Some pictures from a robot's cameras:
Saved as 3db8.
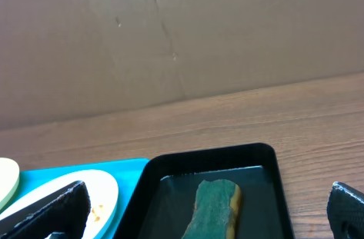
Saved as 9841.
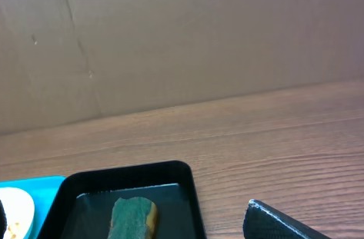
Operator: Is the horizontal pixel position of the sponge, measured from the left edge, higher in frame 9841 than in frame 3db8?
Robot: no
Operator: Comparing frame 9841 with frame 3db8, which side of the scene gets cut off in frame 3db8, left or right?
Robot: right
